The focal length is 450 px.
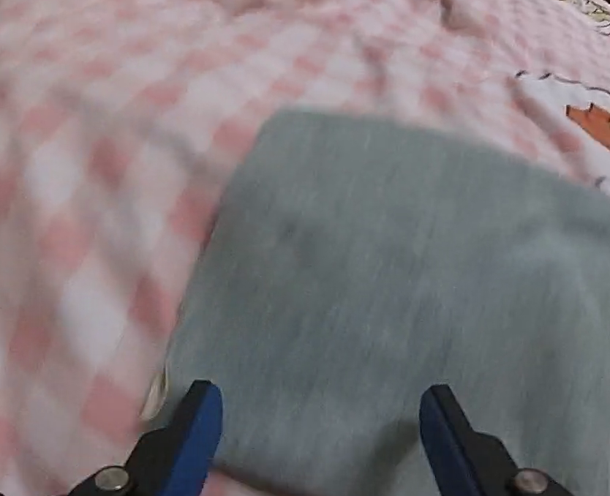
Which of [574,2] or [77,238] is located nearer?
[77,238]

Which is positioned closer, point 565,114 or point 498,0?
point 565,114

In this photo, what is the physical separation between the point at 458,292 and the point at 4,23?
0.281 metres

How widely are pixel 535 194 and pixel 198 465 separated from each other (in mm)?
161

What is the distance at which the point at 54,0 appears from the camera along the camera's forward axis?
0.218m

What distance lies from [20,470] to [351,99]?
0.210 metres

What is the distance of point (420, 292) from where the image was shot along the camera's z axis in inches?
5.63

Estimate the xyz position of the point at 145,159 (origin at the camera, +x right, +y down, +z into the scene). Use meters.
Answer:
(-0.056, -0.032, 0.149)

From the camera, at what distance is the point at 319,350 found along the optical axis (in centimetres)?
13.2

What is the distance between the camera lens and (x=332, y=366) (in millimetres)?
130

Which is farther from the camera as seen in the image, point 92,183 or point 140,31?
point 140,31

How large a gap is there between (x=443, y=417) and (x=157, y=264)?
9.6 centimetres

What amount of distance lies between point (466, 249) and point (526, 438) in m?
0.070

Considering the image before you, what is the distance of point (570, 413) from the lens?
0.432 ft

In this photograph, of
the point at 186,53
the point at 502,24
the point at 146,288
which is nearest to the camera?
the point at 146,288

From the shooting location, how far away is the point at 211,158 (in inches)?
6.07

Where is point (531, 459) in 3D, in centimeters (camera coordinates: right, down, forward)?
(7.5, 6.9, 12.2)

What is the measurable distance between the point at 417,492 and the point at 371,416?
0.028 meters

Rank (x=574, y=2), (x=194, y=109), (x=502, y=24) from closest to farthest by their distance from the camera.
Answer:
(x=194, y=109) < (x=502, y=24) < (x=574, y=2)

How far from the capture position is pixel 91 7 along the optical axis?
221mm

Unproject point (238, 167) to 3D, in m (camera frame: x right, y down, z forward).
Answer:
(-0.023, -0.028, 0.155)

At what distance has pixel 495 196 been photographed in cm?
16.5

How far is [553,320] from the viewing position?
147 mm
